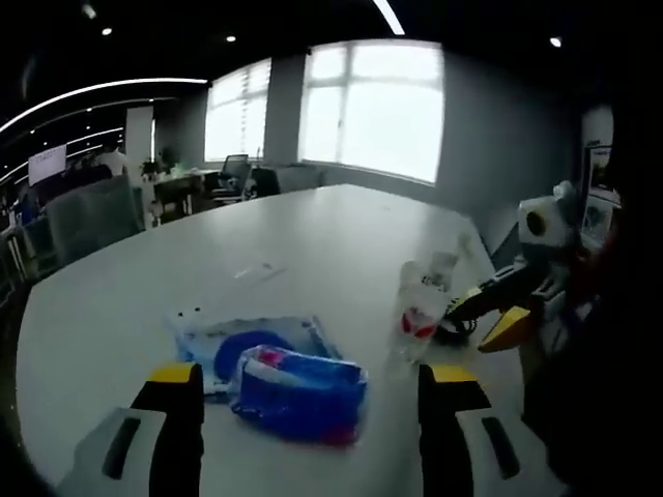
What distance is the white tabletop at (311, 243) from the camera at? In mm, please.
Approximately 594 mm
How far away does the spot at pixel (218, 276) sit from the point where this was shot? In mm, please.
Approximately 437 mm
For this photo, is the spot at pixel (214, 234) or the blue tissue pack at (298, 392) closer to the camera?
The blue tissue pack at (298, 392)
What is the direct line distance between the white tabletop at (311, 243) and the blue tissue pack at (298, 392)? In mm, please.
Approximately 438 mm
